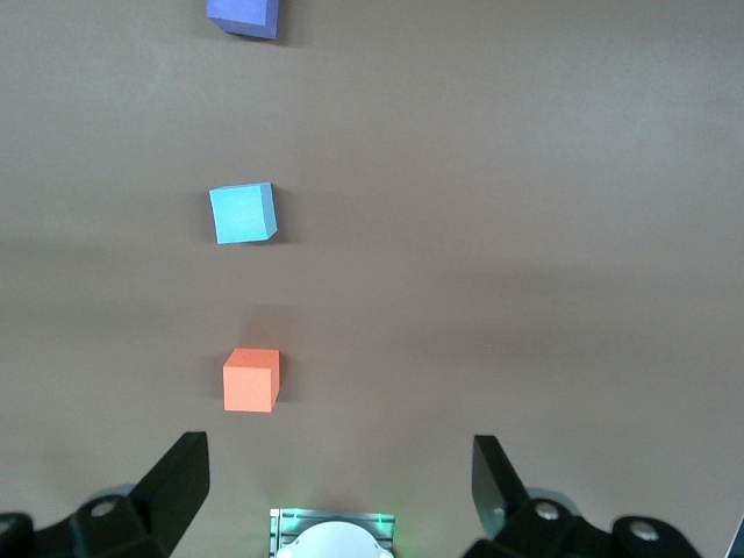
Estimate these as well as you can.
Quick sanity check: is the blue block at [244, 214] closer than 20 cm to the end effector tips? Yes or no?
No.
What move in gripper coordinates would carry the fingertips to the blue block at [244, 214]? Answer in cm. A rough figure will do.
13 cm left / 9 cm up / 36 cm forward.
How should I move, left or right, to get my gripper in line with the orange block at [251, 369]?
Left.
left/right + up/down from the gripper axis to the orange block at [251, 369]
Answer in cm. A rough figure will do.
14 cm left / 10 cm down.
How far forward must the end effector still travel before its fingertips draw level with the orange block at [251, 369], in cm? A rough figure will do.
39 cm.
